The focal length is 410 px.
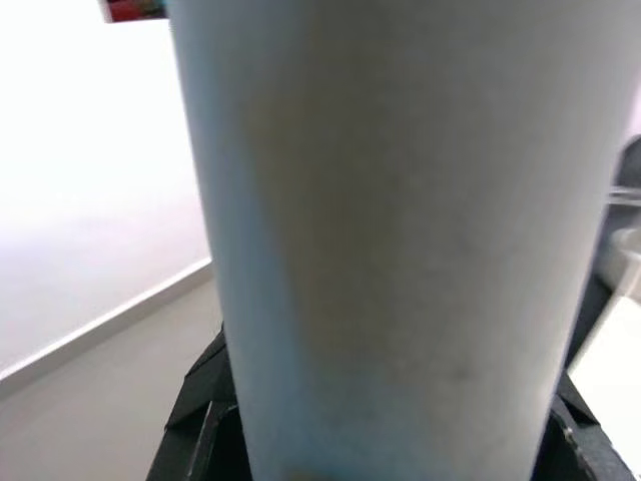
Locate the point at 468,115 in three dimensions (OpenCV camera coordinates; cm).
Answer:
(1.5, -1.2, 4.1)

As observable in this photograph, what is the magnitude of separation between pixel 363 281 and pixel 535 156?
23 mm

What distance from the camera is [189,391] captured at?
69 millimetres

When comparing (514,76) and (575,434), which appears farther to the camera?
(575,434)

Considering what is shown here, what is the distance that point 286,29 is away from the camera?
0.041 metres

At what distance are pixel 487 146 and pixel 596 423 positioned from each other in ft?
0.170

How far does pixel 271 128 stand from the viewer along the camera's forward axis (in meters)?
0.045

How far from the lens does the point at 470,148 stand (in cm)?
4.2

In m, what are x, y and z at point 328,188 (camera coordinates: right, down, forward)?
(0.001, -0.005, 0.045)

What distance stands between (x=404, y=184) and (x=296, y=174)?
0.039ft

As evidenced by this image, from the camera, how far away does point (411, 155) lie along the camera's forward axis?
0.043 metres

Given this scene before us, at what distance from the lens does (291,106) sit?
1.71 inches

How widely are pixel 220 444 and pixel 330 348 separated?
2.5 centimetres

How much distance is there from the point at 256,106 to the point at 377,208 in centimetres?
1.7

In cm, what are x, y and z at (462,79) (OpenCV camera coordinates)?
(1.4, -1.5, 4.0)

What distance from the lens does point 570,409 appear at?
0.066 m

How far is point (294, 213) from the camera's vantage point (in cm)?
4.8

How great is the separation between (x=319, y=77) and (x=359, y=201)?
14 mm

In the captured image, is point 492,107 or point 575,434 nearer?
point 492,107

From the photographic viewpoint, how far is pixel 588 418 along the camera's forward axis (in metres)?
0.064
